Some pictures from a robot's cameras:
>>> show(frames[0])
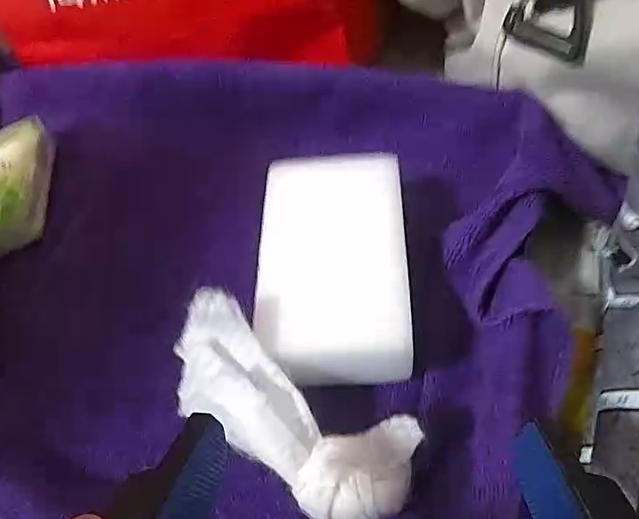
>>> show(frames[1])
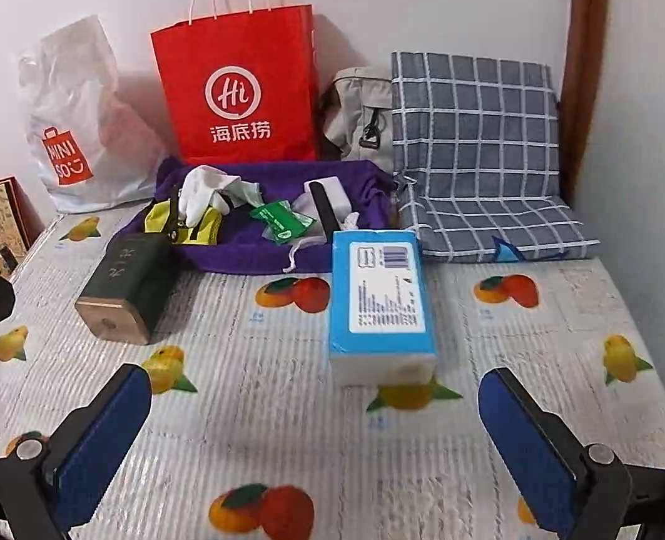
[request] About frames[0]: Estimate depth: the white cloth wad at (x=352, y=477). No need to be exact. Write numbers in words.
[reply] Fourteen centimetres
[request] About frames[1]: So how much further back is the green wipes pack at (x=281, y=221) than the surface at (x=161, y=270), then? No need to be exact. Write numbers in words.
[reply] Seven centimetres
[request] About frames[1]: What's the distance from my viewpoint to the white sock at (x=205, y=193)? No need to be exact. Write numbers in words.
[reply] Forty-seven centimetres
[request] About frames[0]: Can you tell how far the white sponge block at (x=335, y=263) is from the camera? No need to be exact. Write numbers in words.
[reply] Seventeen centimetres
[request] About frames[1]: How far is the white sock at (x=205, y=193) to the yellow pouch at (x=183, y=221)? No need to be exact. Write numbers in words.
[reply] Five centimetres
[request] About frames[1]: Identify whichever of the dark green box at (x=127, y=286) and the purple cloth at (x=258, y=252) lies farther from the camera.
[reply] The purple cloth
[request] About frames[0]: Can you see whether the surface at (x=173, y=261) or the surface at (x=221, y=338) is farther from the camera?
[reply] The surface at (x=173, y=261)
